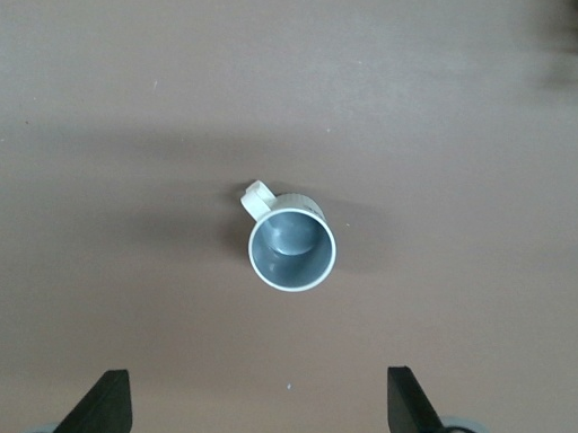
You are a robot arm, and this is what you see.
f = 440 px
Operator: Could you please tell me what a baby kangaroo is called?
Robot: A joey
Operator: Work out how far the spot at [206, 72] is from the cup near [291, 246]. (Unit: m) Use a full sentence.
Robot: In the real scene, the spot at [206, 72] and the cup near [291, 246] are separated by 0.217 metres, point to point.
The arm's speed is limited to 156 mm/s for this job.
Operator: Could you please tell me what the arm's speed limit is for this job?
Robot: 156 mm/s
Operator: Figure out the depth difference between the spot at [6, 377] and the closer spot at [463, 52]
(Unit: m) Use a full sentence.
Robot: Seen from the camera, the spot at [6, 377] lies further off than the spot at [463, 52] by about 0.104 metres.
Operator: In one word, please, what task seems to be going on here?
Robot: Grasping
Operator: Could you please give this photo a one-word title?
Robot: Mug
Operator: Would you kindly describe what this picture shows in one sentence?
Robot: A white mug with a handle sits on a plain brownish surface, seen from above with two dark gripper fingers at the bottom edge.
Operator: please estimate depth for the spot at [399, 15]
(Unit: m) Use a full sentence.
Robot: From the viewpoint of this photo, the spot at [399, 15] is 0.456 metres away.
